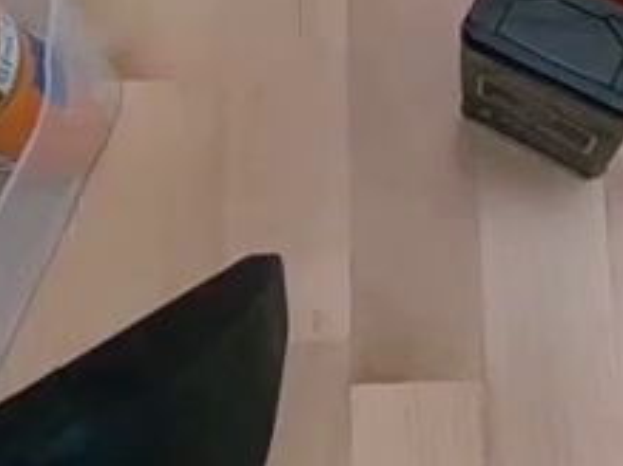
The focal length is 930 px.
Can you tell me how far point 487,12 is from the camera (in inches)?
10.30

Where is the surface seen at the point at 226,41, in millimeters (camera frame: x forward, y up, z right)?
(360, 75, -32)

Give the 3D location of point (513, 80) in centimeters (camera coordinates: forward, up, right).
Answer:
(27.2, 4.6, 6.1)

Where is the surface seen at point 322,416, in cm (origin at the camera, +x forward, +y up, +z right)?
(33.1, -6.3, 0.5)

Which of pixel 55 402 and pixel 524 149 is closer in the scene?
pixel 55 402

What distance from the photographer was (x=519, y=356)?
323 millimetres

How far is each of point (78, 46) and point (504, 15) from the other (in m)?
0.153

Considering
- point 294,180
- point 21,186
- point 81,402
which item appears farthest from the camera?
point 294,180

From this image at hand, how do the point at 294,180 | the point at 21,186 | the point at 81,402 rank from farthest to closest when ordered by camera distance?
the point at 294,180
the point at 21,186
the point at 81,402

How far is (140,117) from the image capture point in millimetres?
360

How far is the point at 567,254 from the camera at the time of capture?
32.6cm

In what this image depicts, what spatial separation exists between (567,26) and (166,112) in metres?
0.164

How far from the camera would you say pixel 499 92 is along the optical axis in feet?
0.957

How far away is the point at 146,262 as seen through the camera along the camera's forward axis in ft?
1.149

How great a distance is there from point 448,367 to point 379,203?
0.064 m

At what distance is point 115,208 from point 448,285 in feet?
0.414

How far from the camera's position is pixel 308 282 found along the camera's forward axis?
0.339 metres

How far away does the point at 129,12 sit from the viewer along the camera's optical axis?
368 mm

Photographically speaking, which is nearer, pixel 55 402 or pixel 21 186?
pixel 55 402

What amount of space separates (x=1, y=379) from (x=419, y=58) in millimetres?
190

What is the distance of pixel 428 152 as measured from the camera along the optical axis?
1.116 feet

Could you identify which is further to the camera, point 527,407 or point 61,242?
point 61,242

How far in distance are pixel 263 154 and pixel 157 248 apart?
0.167 feet
